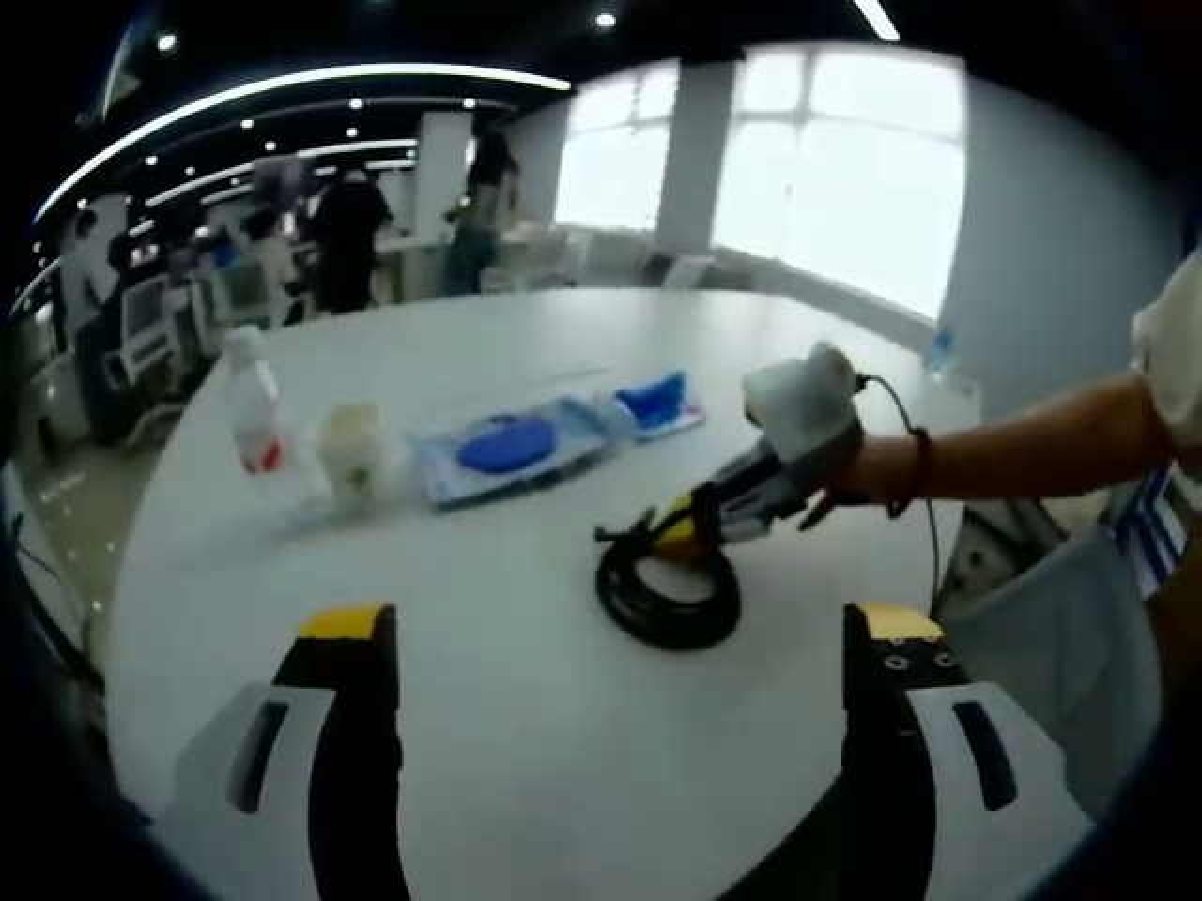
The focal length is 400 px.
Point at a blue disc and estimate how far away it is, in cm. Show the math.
Position in the image: (519, 442)
Edge pixels: (458, 449), (554, 443)
Size in pixels = sqrt((554 - 458)^2 + (449 - 443)^2) = 96 px
Physical size ≈ 10.0 cm
Distance = focal length * physical size / size in pixels = 400 * 10.0 / 96 = 41.7 cm
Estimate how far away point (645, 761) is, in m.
0.170
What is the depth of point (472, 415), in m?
0.465
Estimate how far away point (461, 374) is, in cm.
56.5
